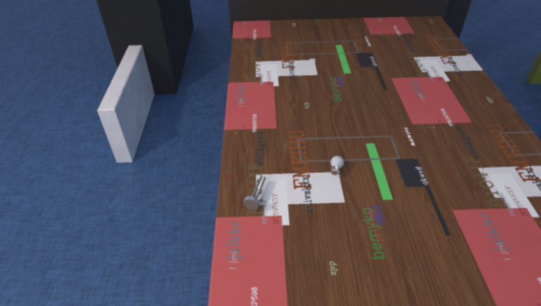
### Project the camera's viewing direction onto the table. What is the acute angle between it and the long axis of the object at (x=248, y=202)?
Around 18°

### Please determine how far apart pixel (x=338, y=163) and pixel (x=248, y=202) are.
Around 164 mm

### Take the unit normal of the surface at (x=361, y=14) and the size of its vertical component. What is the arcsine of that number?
Around 1°

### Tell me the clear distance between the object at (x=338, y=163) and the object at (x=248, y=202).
Around 106 mm

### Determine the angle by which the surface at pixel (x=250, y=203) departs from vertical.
Around 1°

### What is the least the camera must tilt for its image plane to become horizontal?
Around 48°

